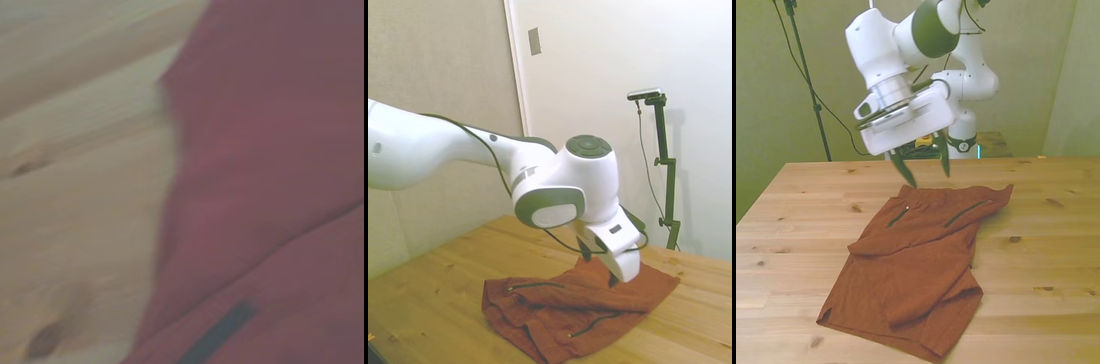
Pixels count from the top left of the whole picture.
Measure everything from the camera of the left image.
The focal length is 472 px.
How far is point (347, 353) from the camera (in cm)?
24.6
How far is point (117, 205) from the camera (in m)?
0.34
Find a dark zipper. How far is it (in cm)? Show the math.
Location: (216, 339)
Opposite edges: (206, 331), (220, 346)
Size in pixels = √((220 − 206)² + (346 − 331)²) = 21 px
Real size ≈ 1.2 cm
Distance from the camera = focal length × real size ÷ size in pixels = 472 × 1.2 ÷ 21 = 27.0 cm
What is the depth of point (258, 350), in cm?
26.6
